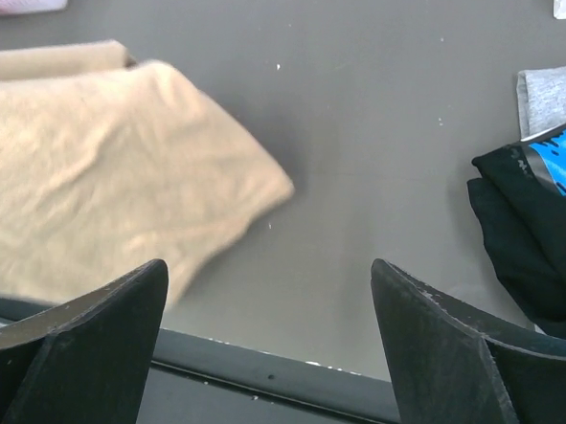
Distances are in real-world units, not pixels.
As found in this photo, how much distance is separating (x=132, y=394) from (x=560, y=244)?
10.86 inches

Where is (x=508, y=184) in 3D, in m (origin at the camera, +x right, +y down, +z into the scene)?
(0.167, -0.021, 0.279)

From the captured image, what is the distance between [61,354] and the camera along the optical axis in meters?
0.074

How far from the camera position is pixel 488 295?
31.2 centimetres

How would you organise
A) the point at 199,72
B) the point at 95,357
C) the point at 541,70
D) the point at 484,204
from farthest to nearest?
1. the point at 199,72
2. the point at 541,70
3. the point at 484,204
4. the point at 95,357

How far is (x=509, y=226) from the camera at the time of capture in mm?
271

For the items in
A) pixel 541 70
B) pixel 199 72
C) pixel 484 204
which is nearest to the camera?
pixel 484 204

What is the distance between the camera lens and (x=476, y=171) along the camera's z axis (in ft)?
1.100

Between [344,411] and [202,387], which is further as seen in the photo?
[202,387]

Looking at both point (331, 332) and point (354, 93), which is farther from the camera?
point (354, 93)

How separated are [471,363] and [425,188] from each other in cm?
29.1

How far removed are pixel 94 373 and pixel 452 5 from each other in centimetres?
43.3

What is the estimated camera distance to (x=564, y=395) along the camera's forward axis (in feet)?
0.172

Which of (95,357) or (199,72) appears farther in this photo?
(199,72)

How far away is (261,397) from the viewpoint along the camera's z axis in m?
0.347

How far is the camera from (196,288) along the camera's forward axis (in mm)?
391

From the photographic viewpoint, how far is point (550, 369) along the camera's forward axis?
54 mm

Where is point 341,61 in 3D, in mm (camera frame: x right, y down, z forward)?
(61, -158, 397)

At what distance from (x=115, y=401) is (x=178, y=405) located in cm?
30.8

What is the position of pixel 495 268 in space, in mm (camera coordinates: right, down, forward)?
(163, 43, 287)

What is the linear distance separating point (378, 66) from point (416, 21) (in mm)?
59

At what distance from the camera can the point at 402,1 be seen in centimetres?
39.0

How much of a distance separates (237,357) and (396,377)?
27.7 cm
